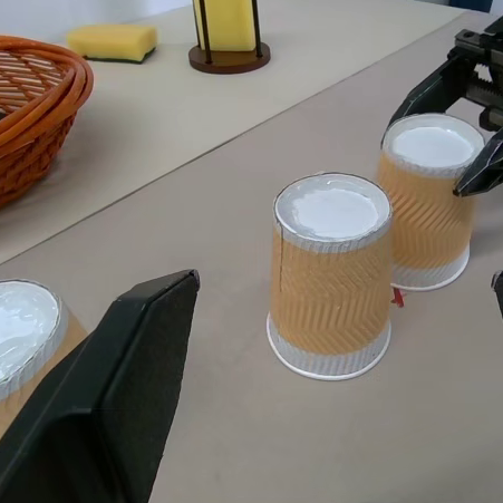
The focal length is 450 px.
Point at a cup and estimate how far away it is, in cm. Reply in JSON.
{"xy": [327, 320], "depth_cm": 19.8}
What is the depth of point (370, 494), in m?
0.183
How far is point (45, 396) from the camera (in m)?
0.061
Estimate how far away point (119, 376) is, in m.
0.063
